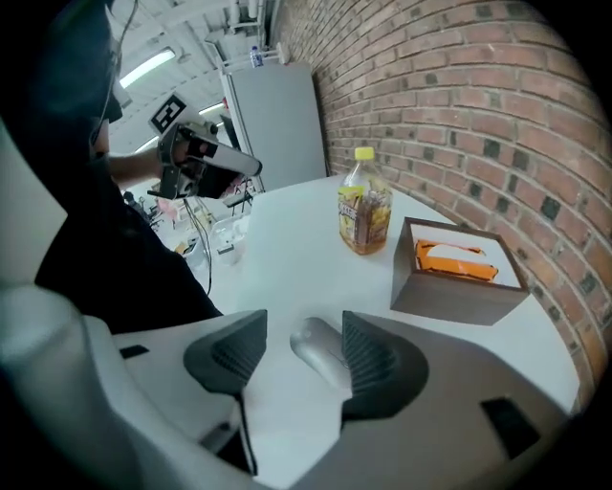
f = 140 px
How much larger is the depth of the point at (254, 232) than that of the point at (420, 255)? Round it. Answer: 0.27 m
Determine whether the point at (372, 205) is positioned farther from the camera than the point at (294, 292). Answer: no
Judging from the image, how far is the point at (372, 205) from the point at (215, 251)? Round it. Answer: 1.42 m
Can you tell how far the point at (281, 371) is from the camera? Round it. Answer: 0.16 m
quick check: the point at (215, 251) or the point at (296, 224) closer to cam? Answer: the point at (296, 224)
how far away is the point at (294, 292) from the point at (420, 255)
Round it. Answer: 0.22 m
